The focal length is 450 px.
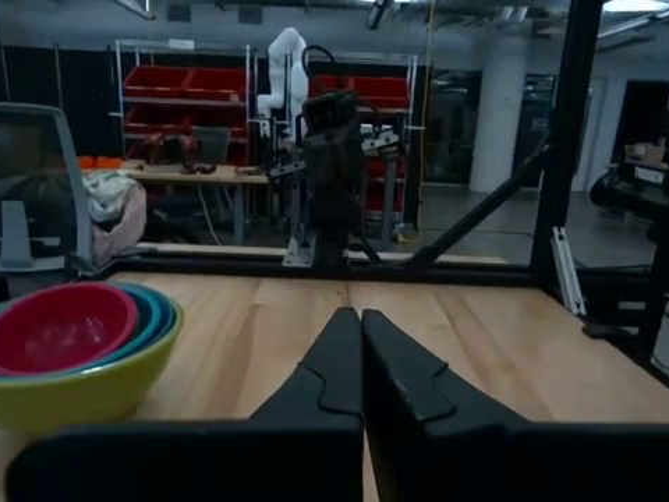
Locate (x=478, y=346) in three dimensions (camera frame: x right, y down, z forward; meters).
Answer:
(0.179, 0.119, 0.561)

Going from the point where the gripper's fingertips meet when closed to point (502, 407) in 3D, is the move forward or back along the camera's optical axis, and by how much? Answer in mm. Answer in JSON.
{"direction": "back", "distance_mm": 48}

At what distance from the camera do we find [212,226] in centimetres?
336.1

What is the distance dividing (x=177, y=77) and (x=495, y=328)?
3.678 metres

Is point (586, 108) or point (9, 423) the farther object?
point (586, 108)

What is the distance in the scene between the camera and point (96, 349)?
39.8 cm

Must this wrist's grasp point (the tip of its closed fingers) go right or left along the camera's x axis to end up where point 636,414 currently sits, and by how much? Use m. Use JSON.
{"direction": "right", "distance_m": 0.283}

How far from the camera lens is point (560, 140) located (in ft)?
2.317

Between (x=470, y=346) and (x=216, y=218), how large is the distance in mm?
3087

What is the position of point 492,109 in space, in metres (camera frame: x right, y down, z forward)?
(1.712, -1.531, 4.902)

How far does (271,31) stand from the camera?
4491 mm

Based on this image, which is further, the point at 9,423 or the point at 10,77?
the point at 10,77

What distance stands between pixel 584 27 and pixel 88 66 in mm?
4304

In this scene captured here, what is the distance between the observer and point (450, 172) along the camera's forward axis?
504.5cm

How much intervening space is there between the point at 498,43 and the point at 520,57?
0.281 metres

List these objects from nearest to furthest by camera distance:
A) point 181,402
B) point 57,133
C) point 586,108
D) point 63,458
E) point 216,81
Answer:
point 63,458 < point 181,402 < point 586,108 < point 57,133 < point 216,81

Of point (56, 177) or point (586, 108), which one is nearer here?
point (586, 108)

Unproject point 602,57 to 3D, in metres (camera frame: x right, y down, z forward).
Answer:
(2.727, -1.962, 4.590)

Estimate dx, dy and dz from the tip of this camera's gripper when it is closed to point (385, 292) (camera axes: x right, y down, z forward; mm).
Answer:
(74, 47, 627)

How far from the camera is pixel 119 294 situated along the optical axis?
1.369 ft

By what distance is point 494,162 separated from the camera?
16.471 ft

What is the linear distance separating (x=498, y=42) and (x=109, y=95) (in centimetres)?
389.0

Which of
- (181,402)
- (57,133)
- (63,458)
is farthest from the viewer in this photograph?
(57,133)

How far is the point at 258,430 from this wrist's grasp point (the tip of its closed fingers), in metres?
0.073

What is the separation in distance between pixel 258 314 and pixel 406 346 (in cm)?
55.8

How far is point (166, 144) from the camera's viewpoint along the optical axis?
2.980 m

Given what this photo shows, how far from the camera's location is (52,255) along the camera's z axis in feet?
5.991
